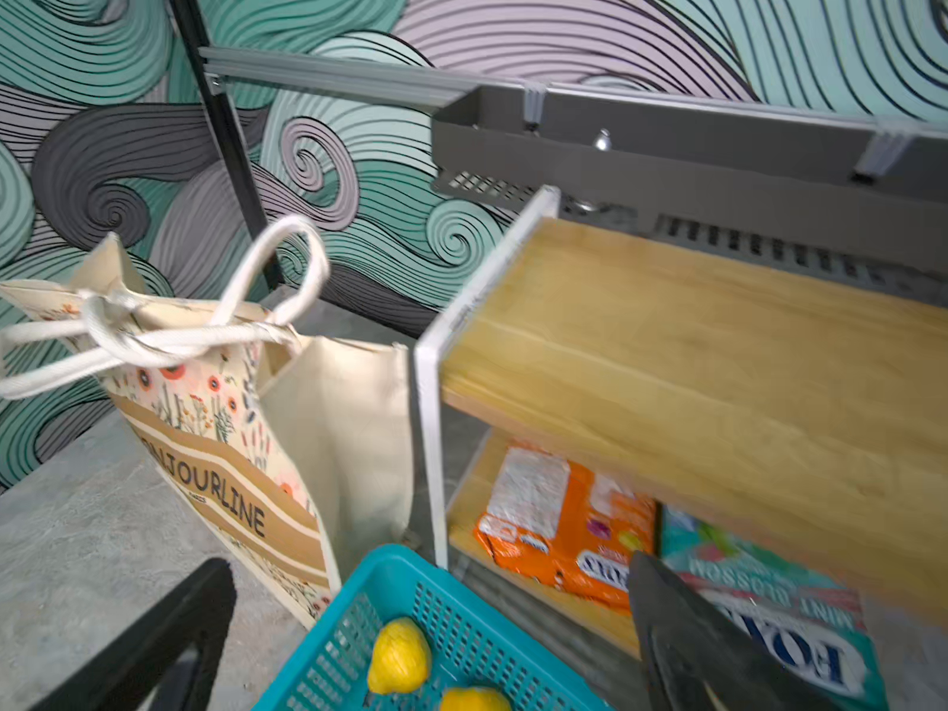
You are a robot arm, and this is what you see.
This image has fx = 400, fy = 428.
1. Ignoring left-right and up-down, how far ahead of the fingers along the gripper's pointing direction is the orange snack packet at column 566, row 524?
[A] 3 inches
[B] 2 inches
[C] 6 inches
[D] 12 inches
C
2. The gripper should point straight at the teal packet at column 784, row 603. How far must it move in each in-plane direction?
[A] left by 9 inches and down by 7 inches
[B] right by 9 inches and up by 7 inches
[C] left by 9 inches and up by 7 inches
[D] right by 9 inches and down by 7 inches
D
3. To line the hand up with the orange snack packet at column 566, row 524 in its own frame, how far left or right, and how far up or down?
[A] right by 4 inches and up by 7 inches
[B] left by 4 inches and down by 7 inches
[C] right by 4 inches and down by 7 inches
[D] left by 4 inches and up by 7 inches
C
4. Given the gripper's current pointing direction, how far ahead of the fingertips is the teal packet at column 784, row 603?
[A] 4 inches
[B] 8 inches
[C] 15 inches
A
